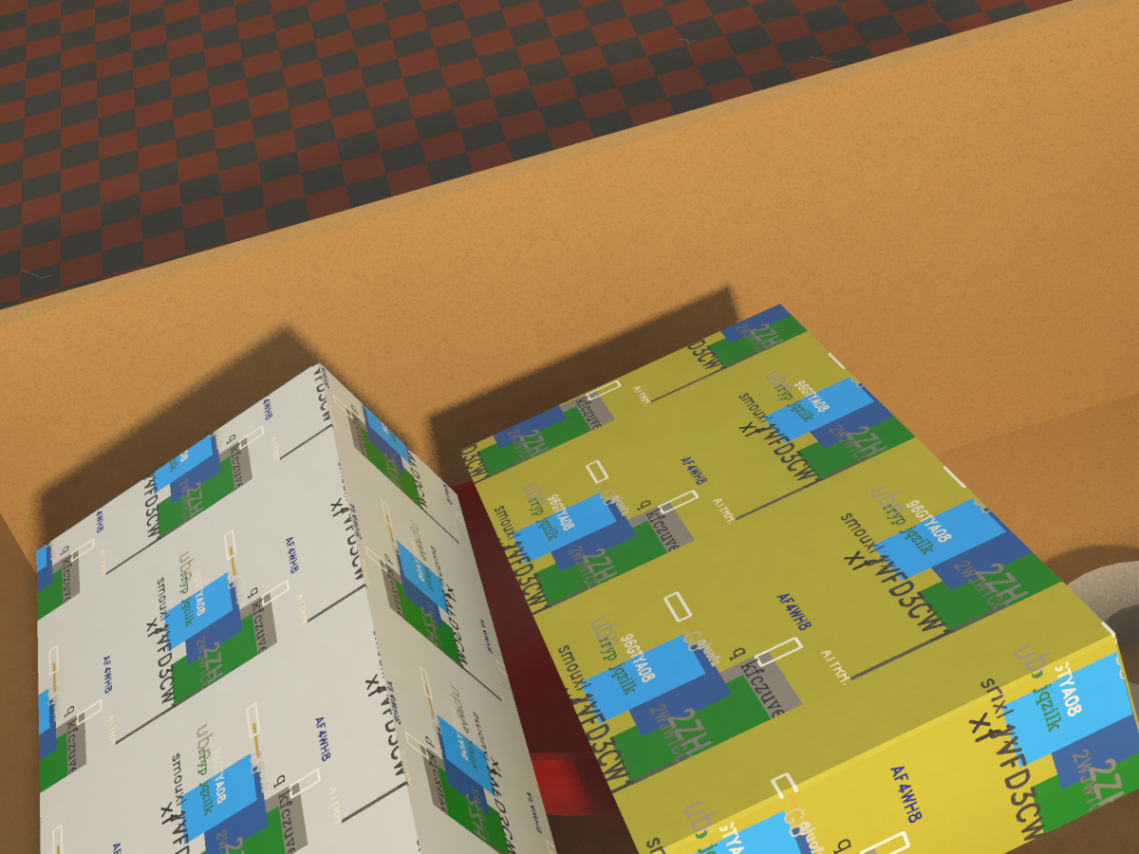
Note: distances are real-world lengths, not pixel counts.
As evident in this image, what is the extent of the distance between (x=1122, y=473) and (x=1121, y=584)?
68 mm

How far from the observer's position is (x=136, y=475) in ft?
1.781

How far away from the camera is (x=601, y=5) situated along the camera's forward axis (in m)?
0.888

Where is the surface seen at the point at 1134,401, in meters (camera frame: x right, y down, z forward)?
(0.203, -0.009, 0.627)

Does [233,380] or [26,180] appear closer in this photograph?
[233,380]

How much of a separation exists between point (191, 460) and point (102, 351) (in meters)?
0.092

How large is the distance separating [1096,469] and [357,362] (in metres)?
0.262

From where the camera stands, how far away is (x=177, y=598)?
40.4 centimetres

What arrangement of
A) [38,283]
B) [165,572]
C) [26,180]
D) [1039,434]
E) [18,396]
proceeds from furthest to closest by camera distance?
[26,180], [38,283], [1039,434], [18,396], [165,572]

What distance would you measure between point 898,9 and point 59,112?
43.0 cm

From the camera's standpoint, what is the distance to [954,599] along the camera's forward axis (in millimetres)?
354

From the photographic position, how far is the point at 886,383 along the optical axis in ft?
1.954

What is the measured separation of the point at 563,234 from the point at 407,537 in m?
0.141

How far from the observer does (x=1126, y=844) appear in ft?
1.655

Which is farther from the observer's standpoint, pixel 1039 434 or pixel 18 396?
pixel 1039 434

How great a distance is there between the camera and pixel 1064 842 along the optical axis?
0.508 m

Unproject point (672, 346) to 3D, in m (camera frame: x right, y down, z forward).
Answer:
(0.033, -0.026, 0.561)

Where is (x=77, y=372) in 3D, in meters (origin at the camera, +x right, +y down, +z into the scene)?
(-0.145, -0.016, 0.512)

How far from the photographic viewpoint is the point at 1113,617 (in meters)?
0.541

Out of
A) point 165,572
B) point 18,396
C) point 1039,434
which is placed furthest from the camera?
point 1039,434

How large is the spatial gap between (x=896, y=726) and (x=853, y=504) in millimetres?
77

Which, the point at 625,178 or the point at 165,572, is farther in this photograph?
the point at 625,178

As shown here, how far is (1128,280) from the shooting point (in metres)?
0.591
